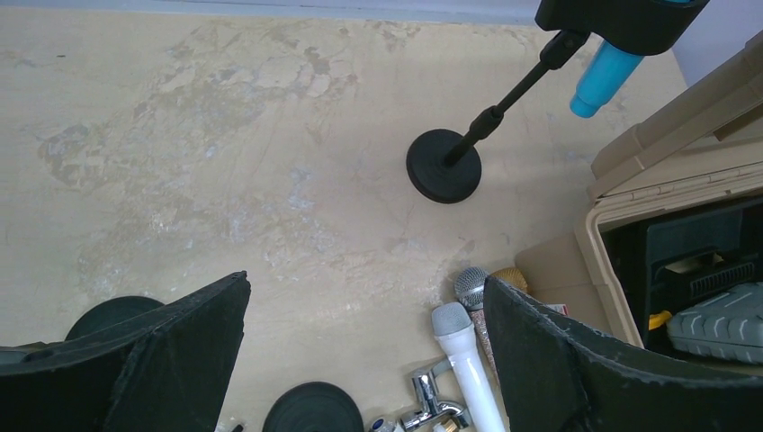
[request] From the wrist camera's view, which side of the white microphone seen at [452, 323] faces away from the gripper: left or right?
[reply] right
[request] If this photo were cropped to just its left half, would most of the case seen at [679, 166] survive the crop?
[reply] no
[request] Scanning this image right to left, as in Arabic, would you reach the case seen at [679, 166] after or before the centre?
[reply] before
